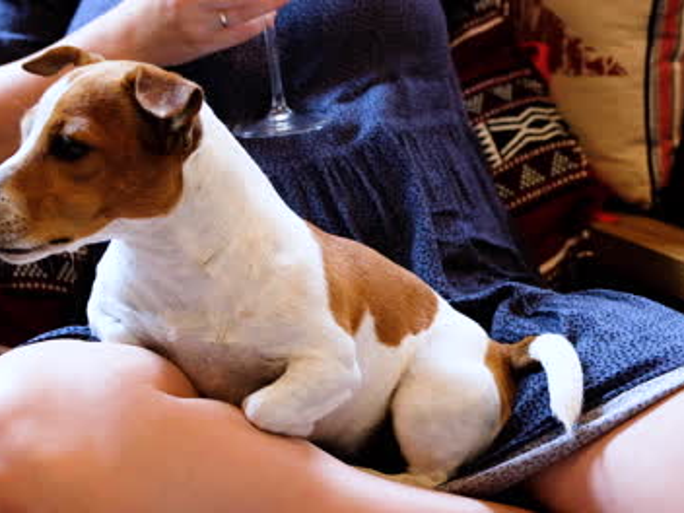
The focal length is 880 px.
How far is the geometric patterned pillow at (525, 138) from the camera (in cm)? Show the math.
Edge pixels: (462, 0), (579, 259)
Physical size ≈ 41.7 cm
Size in the image = sqrt((579 - 462)^2 + (259 - 0)^2) = 284 px
Distance from the camera = focal length * physical size / size in the image = 880 * 41.7 / 284 = 129.2 cm
